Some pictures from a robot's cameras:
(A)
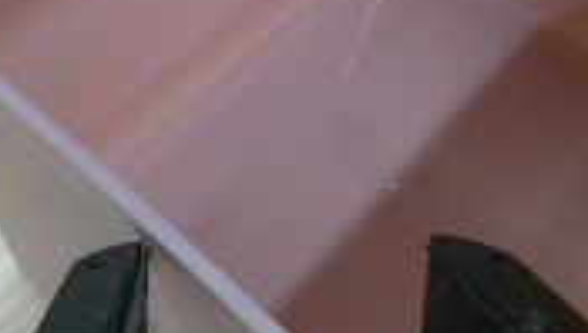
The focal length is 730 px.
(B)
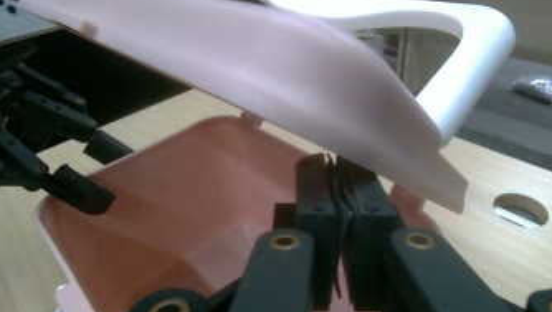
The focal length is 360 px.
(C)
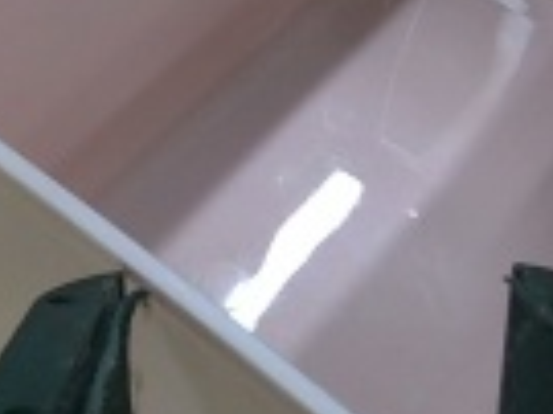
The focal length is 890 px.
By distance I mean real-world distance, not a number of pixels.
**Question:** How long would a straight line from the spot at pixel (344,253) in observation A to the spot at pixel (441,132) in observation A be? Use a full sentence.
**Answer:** Measured in 3D, the distance from the spot at pixel (344,253) in observation A to the spot at pixel (441,132) in observation A is 6.1 centimetres.

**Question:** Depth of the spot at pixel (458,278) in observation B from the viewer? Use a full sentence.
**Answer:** In camera coordinates, the spot at pixel (458,278) in observation B has a depth of 5.9 centimetres.

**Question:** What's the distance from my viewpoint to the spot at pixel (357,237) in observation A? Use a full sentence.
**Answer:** The estimated depth of the spot at pixel (357,237) in observation A from the camera is 23.6 centimetres.

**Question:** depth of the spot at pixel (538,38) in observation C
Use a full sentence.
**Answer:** The spot at pixel (538,38) in observation C has a depth from the camera of 29.6 centimetres.

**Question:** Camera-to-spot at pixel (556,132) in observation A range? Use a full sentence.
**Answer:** Along the camera's viewing axis, the spot at pixel (556,132) in observation A is 26.8 centimetres out.

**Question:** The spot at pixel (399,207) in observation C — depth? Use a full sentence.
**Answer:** Along the camera's viewing axis, the spot at pixel (399,207) in observation C is 25.6 centimetres out.

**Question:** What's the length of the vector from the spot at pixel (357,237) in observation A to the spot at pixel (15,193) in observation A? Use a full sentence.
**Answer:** The distance from the spot at pixel (357,237) in observation A to the spot at pixel (15,193) in observation A is 12.3 centimetres.

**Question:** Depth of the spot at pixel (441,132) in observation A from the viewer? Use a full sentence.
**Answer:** Measured from the camera, the spot at pixel (441,132) in observation A is 26.3 centimetres away.

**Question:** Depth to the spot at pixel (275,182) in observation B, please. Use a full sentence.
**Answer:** The distance from the camera to the spot at pixel (275,182) in observation B is 32.0 centimetres.

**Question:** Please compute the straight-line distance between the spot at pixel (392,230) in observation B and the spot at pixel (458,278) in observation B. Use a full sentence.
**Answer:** The distance of the spot at pixel (392,230) in observation B from the spot at pixel (458,278) in observation B is about 1.8 centimetres.

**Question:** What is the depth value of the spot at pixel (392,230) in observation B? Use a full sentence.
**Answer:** From the lens, the spot at pixel (392,230) in observation B is about 7.5 centimetres away.

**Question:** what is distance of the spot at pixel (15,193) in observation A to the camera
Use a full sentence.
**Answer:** Along the camera's viewing axis, the spot at pixel (15,193) in observation A is 14.1 centimetres out.

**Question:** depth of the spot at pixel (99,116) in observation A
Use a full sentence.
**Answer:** The spot at pixel (99,116) in observation A has a depth from the camera of 23.0 centimetres.

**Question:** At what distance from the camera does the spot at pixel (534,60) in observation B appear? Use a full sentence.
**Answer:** The range from the camera to the spot at pixel (534,60) in observation B is 135.8 centimetres.

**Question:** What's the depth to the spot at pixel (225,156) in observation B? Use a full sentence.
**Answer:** Along the camera's viewing axis, the spot at pixel (225,156) in observation B is 32.9 centimetres out.

